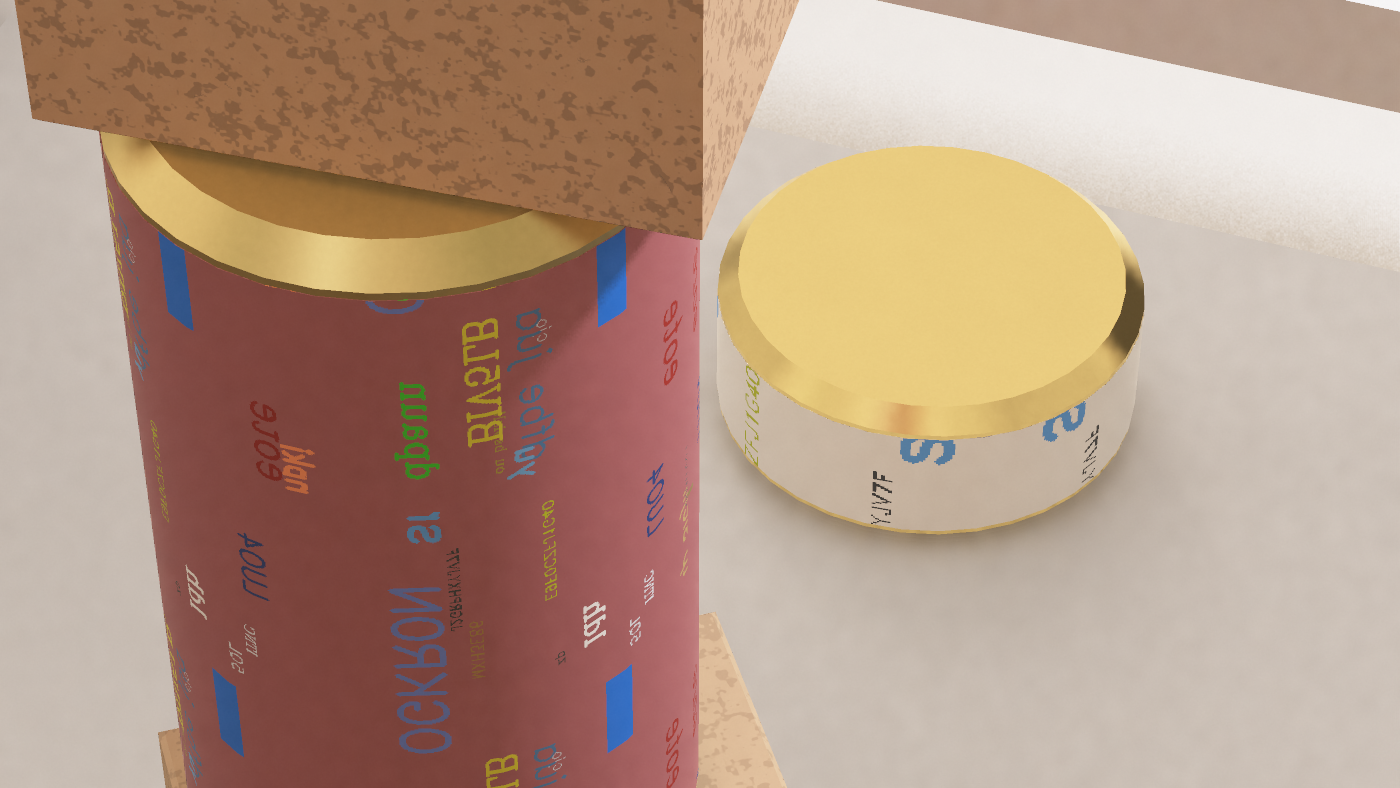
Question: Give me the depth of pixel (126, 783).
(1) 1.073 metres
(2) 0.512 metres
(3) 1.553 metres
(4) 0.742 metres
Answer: (4)

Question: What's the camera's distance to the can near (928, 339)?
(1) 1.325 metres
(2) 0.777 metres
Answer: (2)

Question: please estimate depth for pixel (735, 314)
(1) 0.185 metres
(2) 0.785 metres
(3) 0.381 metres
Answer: (2)

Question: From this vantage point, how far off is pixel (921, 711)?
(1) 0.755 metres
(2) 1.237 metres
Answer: (1)

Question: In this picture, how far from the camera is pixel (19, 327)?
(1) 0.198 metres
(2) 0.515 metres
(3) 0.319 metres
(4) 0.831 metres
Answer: (4)

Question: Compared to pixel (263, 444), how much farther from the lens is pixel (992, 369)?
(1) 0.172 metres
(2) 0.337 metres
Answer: (2)

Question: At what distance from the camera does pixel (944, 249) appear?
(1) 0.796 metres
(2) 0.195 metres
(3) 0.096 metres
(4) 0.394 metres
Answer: (1)

